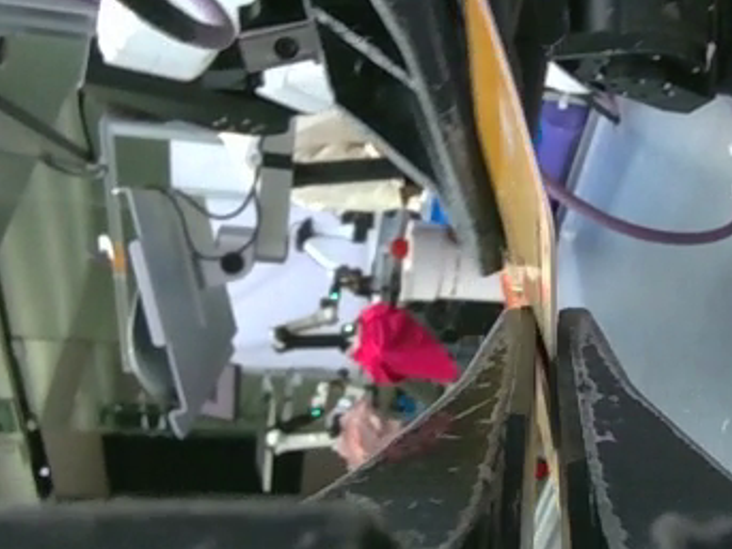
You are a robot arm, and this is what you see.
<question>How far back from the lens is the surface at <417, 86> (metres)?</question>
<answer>Around 0.166 metres.</answer>
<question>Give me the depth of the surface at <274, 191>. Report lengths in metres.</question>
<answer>Around 0.914 metres.</answer>
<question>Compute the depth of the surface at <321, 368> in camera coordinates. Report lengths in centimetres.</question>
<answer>Around 333.0 centimetres.</answer>
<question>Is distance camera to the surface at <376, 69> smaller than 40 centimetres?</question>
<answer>Yes.</answer>
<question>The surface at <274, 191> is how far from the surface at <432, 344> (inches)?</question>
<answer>Around 86.0 inches.</answer>
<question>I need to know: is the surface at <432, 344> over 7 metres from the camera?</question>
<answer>No.</answer>
